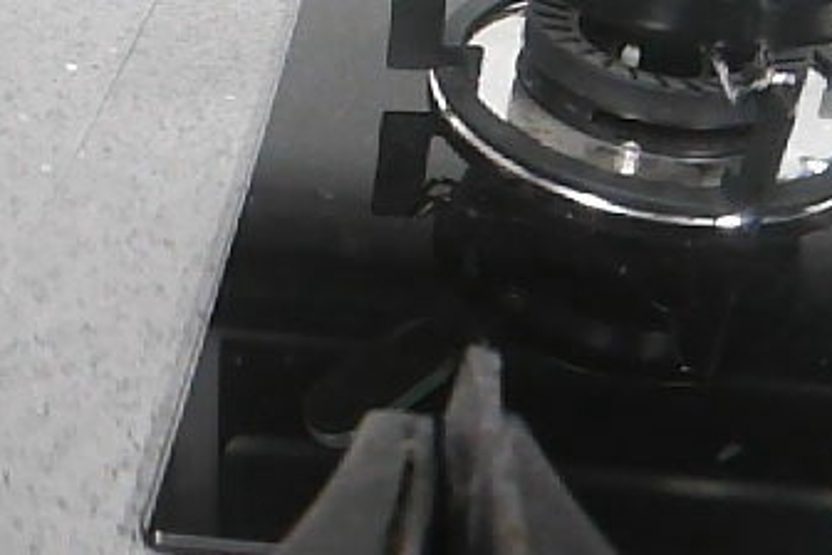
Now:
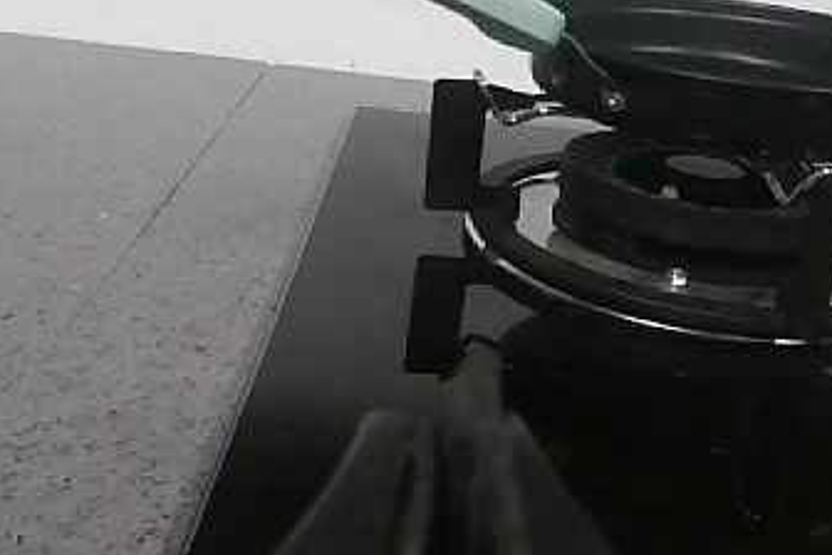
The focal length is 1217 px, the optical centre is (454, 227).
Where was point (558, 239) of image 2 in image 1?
[519, 100]
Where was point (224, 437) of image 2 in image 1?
[189, 350]
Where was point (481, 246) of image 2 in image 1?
[443, 108]
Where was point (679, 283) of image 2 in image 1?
[631, 158]
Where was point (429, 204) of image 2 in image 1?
[392, 65]
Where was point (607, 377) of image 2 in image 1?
[553, 269]
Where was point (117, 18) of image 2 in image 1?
out of view
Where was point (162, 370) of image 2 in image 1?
[131, 270]
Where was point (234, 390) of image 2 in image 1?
[199, 293]
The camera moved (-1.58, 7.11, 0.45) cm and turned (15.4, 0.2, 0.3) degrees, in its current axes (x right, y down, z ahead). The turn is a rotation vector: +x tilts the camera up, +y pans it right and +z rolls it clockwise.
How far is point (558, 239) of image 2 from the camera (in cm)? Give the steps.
Same point in image 1: (519, 100)
Lens distortion: small
With the camera's turn undone = (519, 100) rotated by (-15.4, -0.2, -0.3) degrees = (515, 429)
Shift in y = 429 - 239 = 190 px
Pixels from centre = 429 - 227 = 202 px
Depth = (focal length · move down - pixels from centre · move ahead) / shift = (1217 · 7.11 - 202 · 0.45) / 190 = (8652.87 - 90.9) / 190 = 8561.97 / 190 = 45.1 cm
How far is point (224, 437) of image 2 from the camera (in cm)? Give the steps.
Same point in image 1: (189, 350)
Lens distortion: small
With the camera's turn undone = (189, 350) rotated by (-15.4, -0.2, -0.3) degrees = (168, 700)
Shift in y = 700 - 437 = 263 px
Pixels from centre = 700 - 227 = 473 px
Depth = (focal length · move down - pixels from centre · move ahead) / shift = (1217 · 7.11 - 473 · 0.45) / 263 = (8652.87 - 212.85) / 263 = 8440.02 / 263 = 32.1 cm
